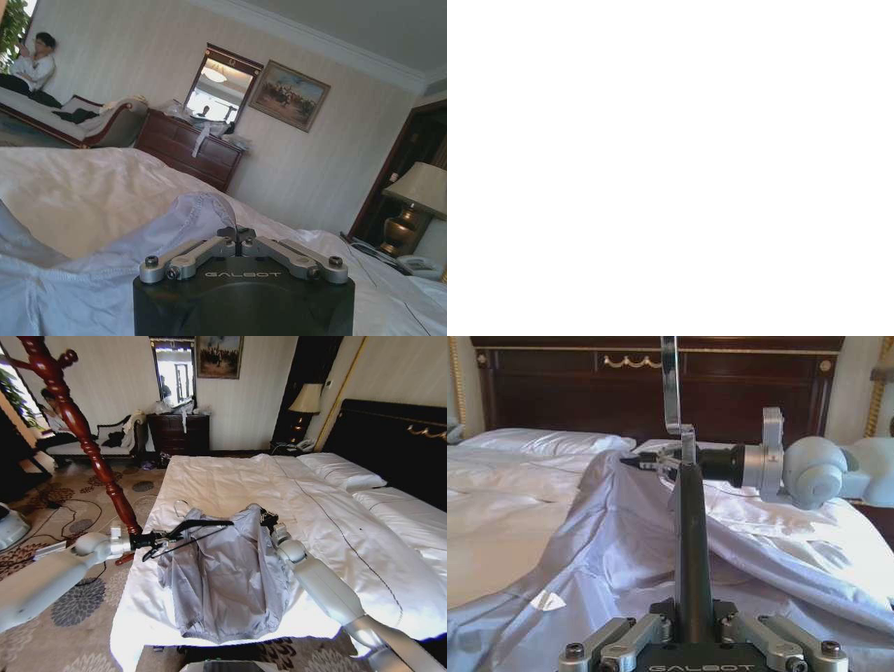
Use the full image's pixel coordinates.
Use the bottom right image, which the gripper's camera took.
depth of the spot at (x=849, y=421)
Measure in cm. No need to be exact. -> The camera is 186cm from the spot at (x=849, y=421).
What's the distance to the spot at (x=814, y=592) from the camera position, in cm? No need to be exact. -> Roughly 53cm from the viewpoint.
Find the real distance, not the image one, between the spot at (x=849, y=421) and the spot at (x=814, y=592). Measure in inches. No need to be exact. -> It's about 62in.
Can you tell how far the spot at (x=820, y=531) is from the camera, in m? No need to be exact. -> 0.88m, roughly.
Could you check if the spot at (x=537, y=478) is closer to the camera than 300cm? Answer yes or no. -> Yes
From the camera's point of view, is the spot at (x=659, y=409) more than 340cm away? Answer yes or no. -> No
